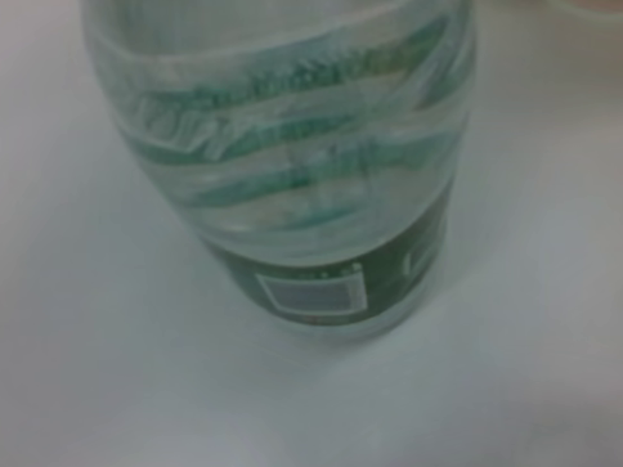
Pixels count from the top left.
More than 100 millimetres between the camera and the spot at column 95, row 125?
yes
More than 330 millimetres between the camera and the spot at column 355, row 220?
no
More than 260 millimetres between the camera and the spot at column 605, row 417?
no
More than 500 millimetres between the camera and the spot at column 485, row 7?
no
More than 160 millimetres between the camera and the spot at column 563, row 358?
yes
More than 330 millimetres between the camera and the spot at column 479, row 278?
no
